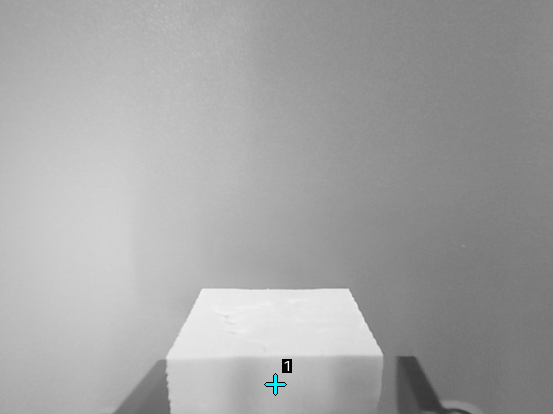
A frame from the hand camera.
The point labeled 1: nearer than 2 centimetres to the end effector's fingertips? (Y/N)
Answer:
N
